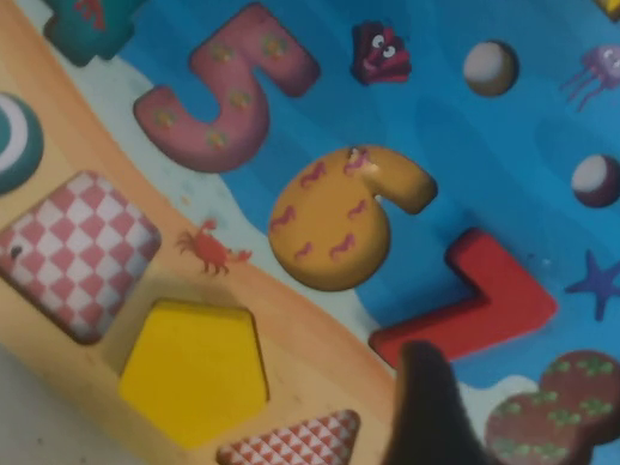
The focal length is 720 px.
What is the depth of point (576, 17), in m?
0.16
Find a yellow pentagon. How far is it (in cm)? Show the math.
Pixel: (195, 373)
Edge pixels: (187, 447), (202, 304)
Span in the image = sqrt((202 - 187)**2 + (447 - 304)**2) = 144 px
True span ~ 3.5 cm
Distance = focal length * true span / span in the image = 720 * 3.5 / 144 = 17.5 cm
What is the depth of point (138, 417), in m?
0.18
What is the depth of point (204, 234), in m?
0.17
